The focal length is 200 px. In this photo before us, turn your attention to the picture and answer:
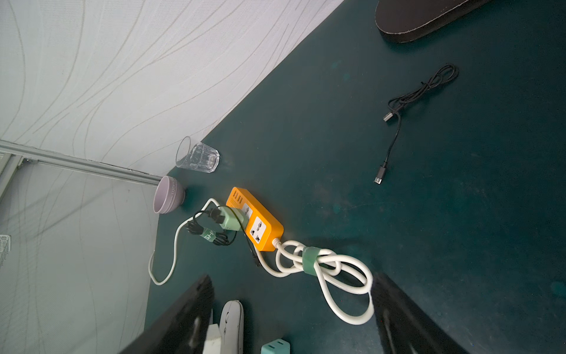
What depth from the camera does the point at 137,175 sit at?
0.797 m

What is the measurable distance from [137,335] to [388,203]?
85.8 cm

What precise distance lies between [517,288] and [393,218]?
112mm

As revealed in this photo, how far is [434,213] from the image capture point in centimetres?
22.6

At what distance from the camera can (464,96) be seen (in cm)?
23.6

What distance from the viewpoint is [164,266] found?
2.099 ft

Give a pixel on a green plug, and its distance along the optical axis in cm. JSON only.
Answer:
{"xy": [231, 217], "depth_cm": 35.1}

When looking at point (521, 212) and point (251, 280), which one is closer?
point (521, 212)

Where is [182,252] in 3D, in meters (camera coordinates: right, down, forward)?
(-0.317, 0.222, 0.587)

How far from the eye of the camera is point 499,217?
19.3 centimetres

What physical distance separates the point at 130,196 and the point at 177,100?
1.520ft

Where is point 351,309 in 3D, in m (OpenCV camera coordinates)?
(0.080, 0.164, 0.256)

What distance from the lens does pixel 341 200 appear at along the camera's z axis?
304 mm

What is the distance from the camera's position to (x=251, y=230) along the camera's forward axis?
36.9 cm

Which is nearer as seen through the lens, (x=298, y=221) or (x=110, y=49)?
(x=298, y=221)

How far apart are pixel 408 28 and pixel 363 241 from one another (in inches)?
11.21

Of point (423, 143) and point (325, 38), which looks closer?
point (423, 143)

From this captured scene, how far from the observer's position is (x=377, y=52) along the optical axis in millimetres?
330

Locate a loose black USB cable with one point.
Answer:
(398,107)
